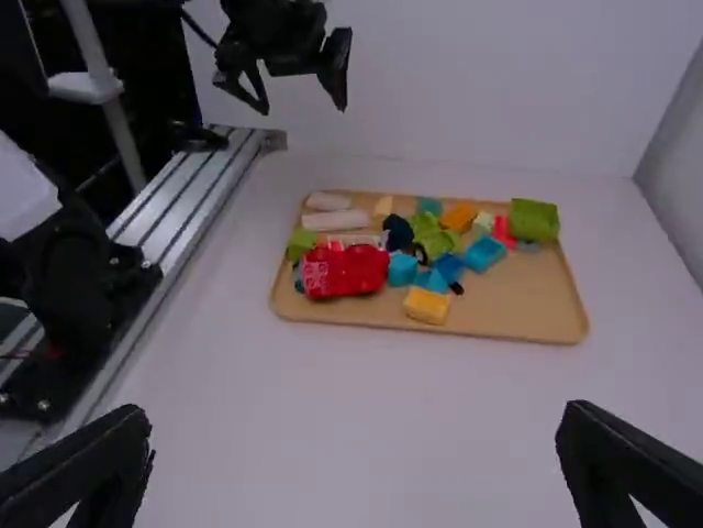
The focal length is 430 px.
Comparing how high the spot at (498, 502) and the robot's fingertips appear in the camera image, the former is lower.
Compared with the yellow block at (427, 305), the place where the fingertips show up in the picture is lower.
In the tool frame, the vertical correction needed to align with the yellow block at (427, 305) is 7.2 in down.
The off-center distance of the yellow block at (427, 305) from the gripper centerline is 3.3 in to the right.
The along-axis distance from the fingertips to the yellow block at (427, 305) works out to 14.2 in.
